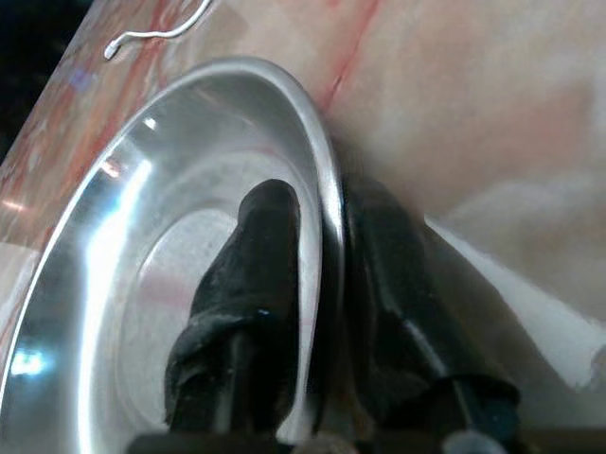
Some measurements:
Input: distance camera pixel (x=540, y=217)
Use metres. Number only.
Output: 0.082
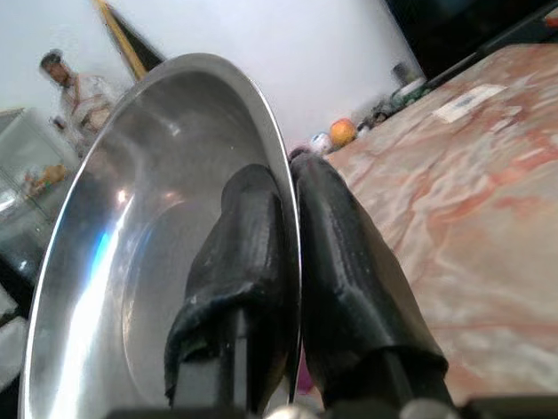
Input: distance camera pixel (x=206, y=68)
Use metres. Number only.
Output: 0.123
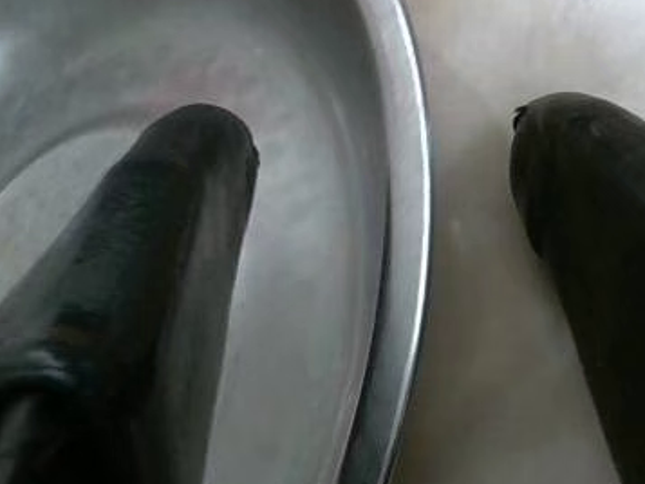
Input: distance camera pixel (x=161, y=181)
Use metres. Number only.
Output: 0.073
